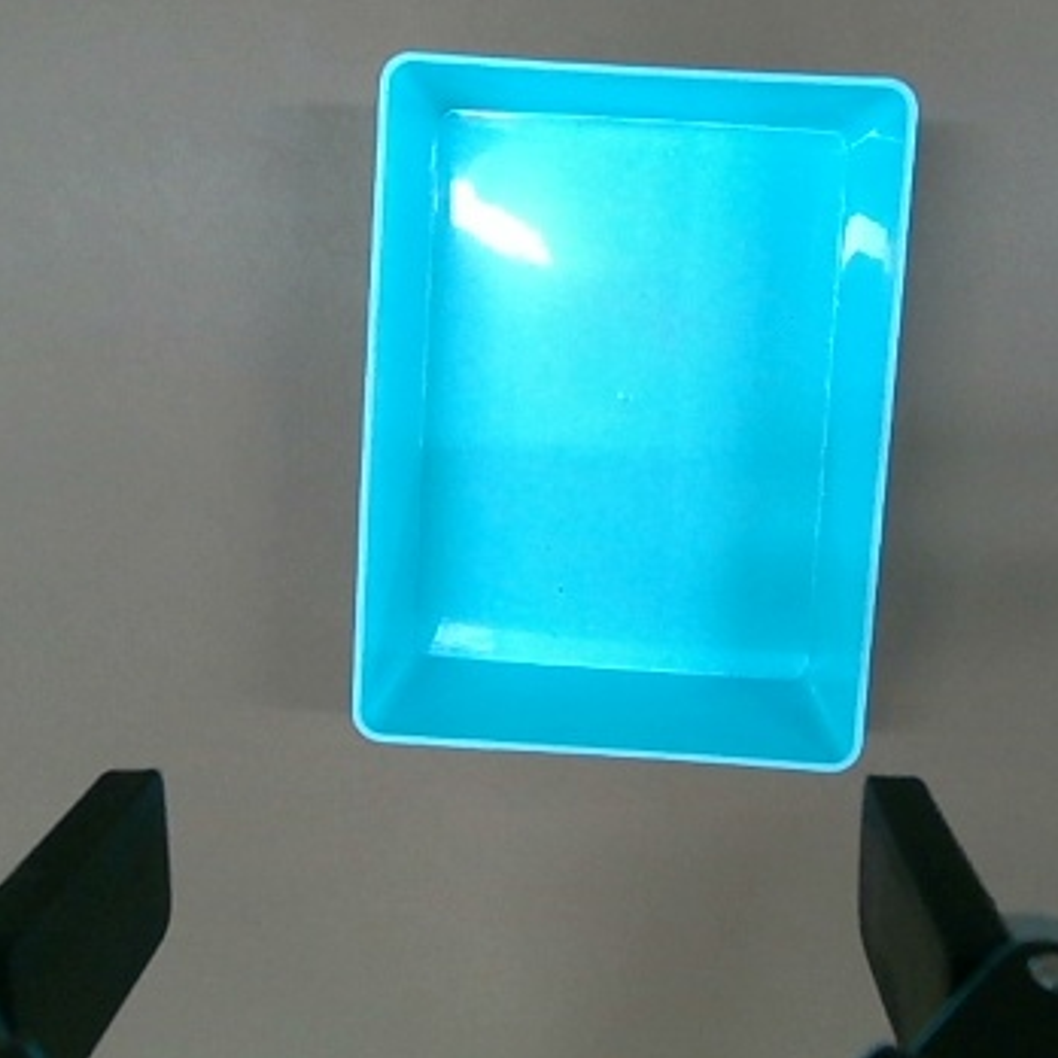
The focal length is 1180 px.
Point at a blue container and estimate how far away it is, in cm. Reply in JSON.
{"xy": [633, 311], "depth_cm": 63.3}
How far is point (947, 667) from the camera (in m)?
0.650
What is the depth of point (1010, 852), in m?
0.660
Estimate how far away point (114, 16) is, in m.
0.623
